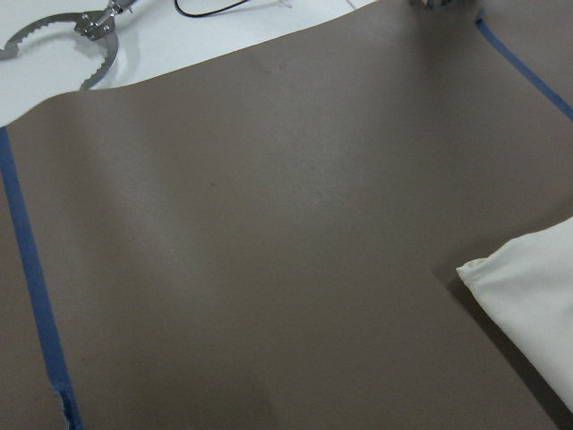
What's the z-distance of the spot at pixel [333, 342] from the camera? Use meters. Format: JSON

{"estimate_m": 0.235}

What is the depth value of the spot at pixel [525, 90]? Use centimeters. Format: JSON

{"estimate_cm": 33.6}

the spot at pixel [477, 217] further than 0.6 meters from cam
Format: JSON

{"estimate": false}

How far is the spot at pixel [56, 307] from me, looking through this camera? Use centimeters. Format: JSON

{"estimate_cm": 24.1}

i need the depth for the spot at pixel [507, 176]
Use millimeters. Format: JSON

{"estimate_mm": 294}

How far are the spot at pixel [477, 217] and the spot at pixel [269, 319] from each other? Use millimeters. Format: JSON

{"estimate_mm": 153}

